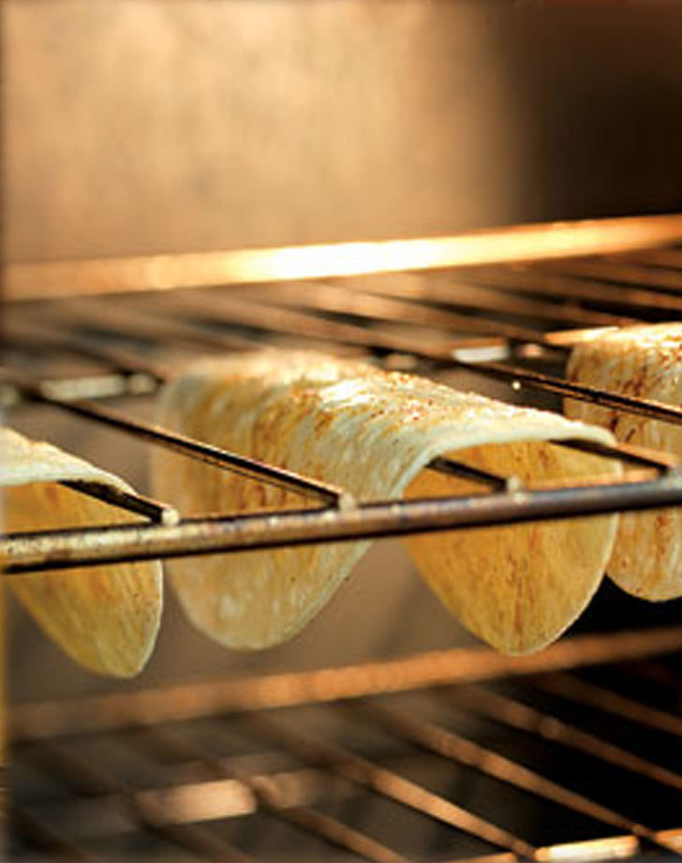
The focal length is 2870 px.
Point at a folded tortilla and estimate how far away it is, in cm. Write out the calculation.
Pixel: (374, 466)
Opposite edges: (160, 451), (610, 544)
Size in pixels = √((610 - 160)² + (544 - 451)²) = 460 px
Physical size ≈ 13.0 cm
Depth = focal length · physical size / size in pixels = 2870 · 13.0 / 460 = 81.1 cm
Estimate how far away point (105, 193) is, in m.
1.11
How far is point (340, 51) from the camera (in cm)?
112.0
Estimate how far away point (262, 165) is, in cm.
113.4
